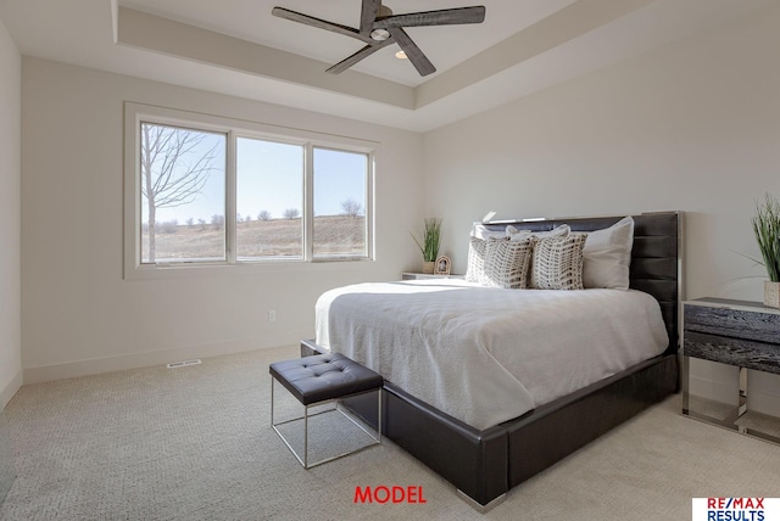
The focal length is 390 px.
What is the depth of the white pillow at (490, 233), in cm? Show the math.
Endpoints: (472, 227), (506, 237)
Real size ≈ 37.6 cm
Size in pixels = √((506 - 472)² + (237 - 227)²) = 35 px
Depth = focal length × real size / size in pixels = 390 × 37.6 / 35 = 419.0 cm
